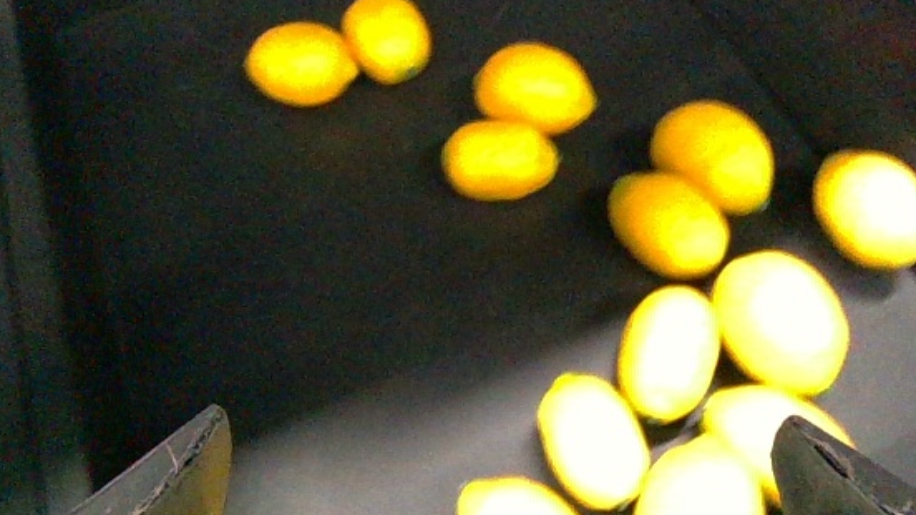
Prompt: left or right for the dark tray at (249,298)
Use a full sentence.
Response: Relative to the gripper, the dark tray at (249,298) is on the left.

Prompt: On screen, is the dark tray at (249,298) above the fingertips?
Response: Yes.

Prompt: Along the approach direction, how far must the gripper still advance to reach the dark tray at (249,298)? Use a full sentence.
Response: The fingertips would draw level with the dark tray at (249,298) after a forward move of 33.6 centimetres.

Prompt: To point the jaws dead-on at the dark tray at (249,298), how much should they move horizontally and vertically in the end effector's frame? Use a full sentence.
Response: The in-plane displacement from the gripper axis to the dark tray at (249,298) amounts to 15.3 centimetres to the left and 17.8 centimetres down.

